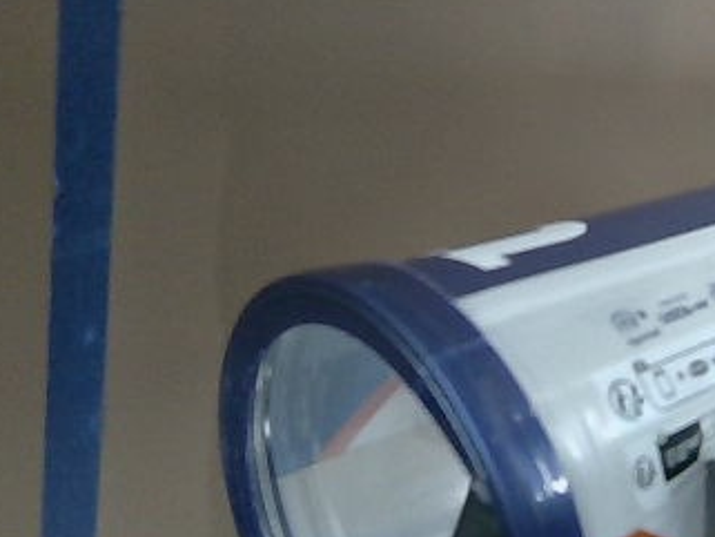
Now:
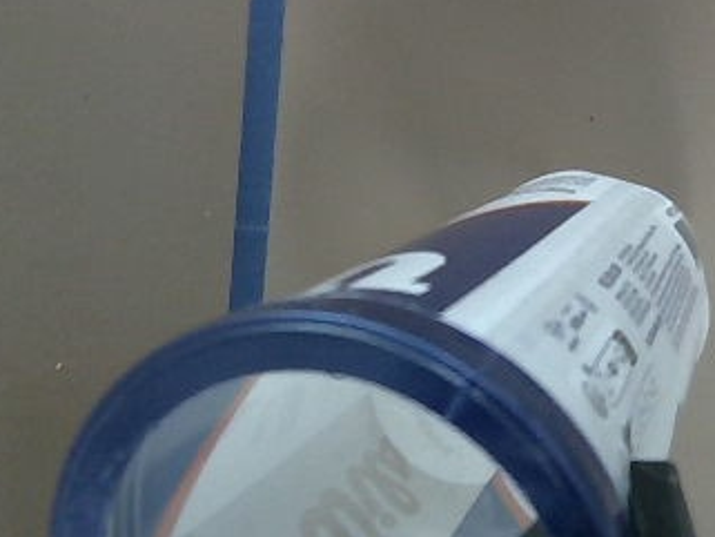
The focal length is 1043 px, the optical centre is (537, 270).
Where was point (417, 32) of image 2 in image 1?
out of view
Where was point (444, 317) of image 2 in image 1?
moved
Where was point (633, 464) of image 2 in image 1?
moved
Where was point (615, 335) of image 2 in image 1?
moved
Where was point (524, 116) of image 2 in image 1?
out of view
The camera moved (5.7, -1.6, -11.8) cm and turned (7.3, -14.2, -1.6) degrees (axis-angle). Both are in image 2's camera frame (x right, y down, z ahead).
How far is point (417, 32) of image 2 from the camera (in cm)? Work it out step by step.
Same point in image 1: out of view, so can't triangulate
Estimated depth ≈ 31.1 cm
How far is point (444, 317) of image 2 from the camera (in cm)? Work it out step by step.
Same point in image 1: it moved, so can't triangulate
Estimated depth ≈ 13.8 cm
